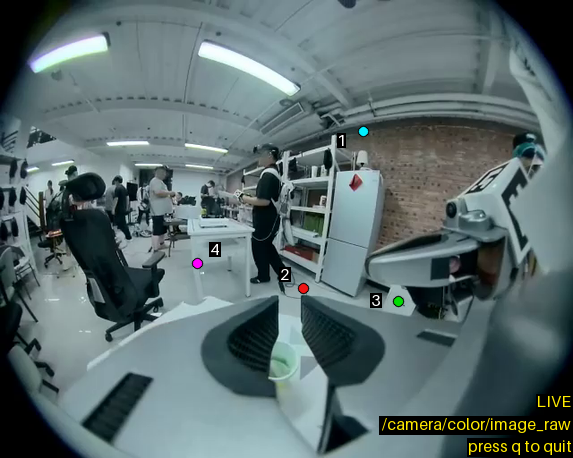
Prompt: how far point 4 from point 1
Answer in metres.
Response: approx 2.84 m

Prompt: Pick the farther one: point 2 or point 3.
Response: I'd go with point 2.

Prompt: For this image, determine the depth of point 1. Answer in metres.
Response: Looks like 1.71 m.

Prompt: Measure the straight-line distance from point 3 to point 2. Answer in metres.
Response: Looks like 1.16 m.

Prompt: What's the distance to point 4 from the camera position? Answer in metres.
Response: It's roughly 1.01 m from the lens.

